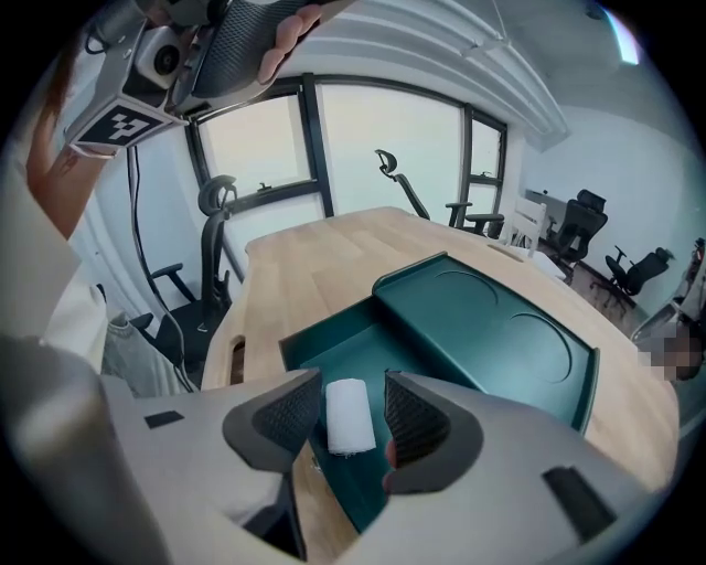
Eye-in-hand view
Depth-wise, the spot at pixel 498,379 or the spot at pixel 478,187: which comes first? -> The spot at pixel 498,379
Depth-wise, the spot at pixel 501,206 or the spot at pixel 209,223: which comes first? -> The spot at pixel 209,223
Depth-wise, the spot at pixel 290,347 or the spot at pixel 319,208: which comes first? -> The spot at pixel 290,347
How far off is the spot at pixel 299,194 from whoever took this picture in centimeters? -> About 118.8 centimetres
